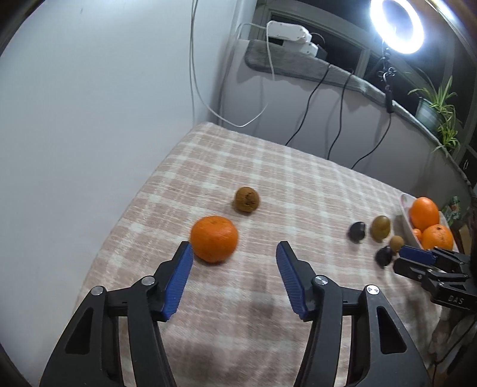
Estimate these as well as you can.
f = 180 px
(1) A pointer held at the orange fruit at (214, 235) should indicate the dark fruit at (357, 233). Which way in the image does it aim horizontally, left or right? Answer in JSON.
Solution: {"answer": "right"}
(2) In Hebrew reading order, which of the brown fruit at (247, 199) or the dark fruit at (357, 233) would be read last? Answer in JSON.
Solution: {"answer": "the brown fruit"}
